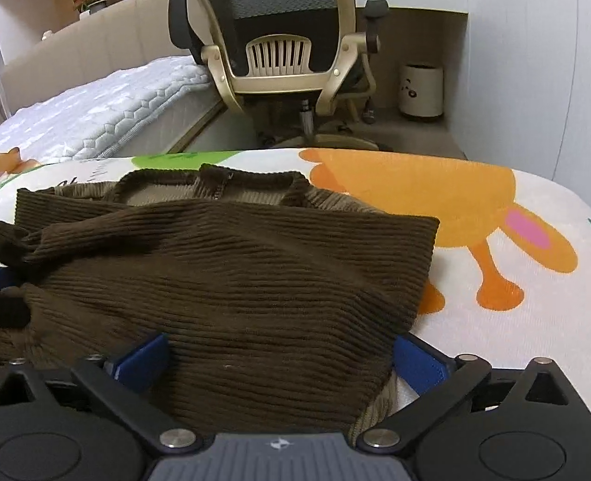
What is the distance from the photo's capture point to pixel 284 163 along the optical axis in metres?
0.27

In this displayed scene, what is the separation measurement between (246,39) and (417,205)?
36.18 inches

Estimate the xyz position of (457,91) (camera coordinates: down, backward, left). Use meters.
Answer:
(-0.669, -1.313, -0.731)

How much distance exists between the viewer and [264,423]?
0.11 metres

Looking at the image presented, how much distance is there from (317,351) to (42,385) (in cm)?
8.8

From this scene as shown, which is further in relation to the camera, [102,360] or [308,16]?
[308,16]

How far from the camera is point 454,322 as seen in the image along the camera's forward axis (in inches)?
5.89

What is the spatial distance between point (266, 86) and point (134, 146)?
0.45 meters

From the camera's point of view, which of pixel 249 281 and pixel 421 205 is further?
pixel 421 205

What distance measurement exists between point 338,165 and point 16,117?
1724 mm

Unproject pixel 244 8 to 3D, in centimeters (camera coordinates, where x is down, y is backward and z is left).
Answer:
(-67.8, -82.7, 14.0)

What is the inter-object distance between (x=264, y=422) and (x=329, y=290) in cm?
5.4

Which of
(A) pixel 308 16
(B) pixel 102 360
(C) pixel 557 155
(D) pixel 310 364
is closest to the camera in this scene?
(B) pixel 102 360

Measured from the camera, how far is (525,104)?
72.9 centimetres

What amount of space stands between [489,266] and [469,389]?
12.4 centimetres

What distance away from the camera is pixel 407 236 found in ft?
0.49

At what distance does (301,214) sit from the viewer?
16.1cm

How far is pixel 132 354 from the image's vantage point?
92mm

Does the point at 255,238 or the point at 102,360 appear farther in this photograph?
the point at 255,238

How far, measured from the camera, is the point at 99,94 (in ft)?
2.86

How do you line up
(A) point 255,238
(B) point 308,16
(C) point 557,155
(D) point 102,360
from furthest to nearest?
(B) point 308,16
(C) point 557,155
(A) point 255,238
(D) point 102,360

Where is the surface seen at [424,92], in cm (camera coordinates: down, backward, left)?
(-75.5, -154.5, -65.7)

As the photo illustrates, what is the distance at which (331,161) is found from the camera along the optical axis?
0.26 metres
